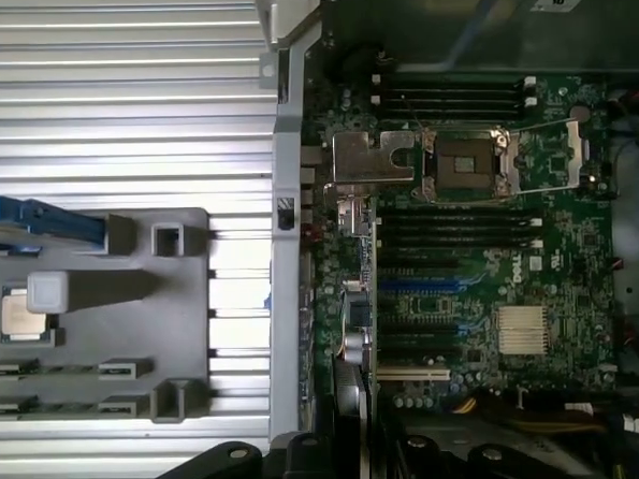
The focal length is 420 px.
pixel (x=98, y=200) z distance from camera: 43.5 centimeters
measured distance pixel (x=98, y=200) to pixel (x=258, y=325): 21.0 centimeters
depth to pixel (x=258, y=325): 42.4 centimeters
range to pixel (x=570, y=248): 40.3 centimeters
pixel (x=180, y=244) range from camera: 38.6 centimeters
pixel (x=193, y=179) depth (from camera): 43.6 centimeters
pixel (x=204, y=276) distance from lens: 42.2 centimeters
pixel (x=570, y=248) to pixel (x=99, y=358) straight line: 47.3 centimeters
